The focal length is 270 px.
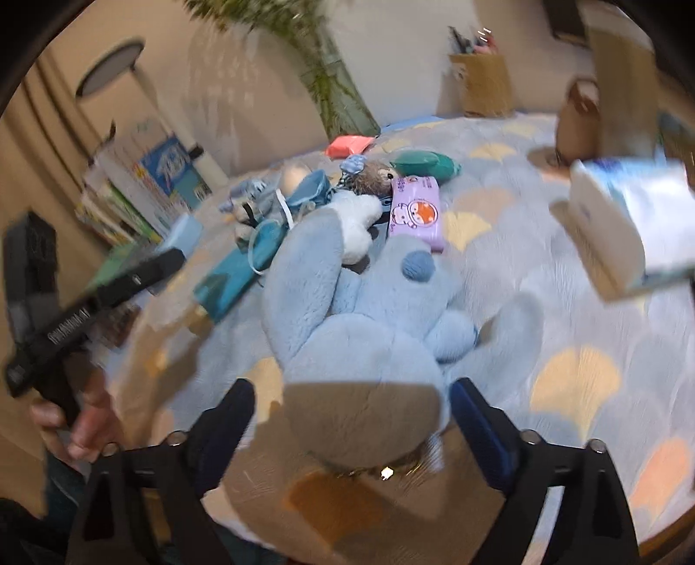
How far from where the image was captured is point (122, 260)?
0.45 meters

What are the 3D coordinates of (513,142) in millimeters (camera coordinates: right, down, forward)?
(198, -199, 233)

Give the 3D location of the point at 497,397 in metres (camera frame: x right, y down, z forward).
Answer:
(0.073, 0.044, 0.112)

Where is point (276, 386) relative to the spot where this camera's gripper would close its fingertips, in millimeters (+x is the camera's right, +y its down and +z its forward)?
(-51, 18, 43)

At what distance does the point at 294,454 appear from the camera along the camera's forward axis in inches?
5.46

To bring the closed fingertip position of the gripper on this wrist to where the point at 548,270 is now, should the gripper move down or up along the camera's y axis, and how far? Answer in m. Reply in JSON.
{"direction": "up", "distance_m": 0.060}

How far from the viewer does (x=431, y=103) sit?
367 mm

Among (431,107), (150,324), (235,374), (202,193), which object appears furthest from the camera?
(202,193)

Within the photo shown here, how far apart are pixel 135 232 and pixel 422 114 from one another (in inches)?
26.12

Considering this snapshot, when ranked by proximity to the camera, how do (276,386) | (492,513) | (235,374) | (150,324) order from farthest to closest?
1. (150,324)
2. (235,374)
3. (276,386)
4. (492,513)

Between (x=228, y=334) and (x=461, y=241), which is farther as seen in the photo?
(x=228, y=334)

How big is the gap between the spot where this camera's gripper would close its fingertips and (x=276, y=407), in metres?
0.07

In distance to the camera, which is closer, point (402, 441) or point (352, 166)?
point (402, 441)

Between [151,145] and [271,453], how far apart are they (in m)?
0.67

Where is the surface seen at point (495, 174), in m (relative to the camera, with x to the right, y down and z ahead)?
(0.144, -0.131, 0.211)

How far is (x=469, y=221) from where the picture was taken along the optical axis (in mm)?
190

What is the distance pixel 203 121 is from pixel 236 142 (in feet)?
0.34

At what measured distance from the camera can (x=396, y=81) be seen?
343 millimetres

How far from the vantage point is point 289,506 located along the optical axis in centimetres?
11.9

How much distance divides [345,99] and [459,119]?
188 millimetres

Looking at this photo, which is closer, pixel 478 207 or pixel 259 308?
pixel 478 207

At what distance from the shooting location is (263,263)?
249mm

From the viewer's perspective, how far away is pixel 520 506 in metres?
0.04

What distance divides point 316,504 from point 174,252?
178mm

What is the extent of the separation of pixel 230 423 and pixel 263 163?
605 mm

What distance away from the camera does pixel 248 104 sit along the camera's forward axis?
0.41 meters

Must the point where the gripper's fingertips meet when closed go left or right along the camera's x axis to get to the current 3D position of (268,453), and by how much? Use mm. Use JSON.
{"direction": "left", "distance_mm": 52}
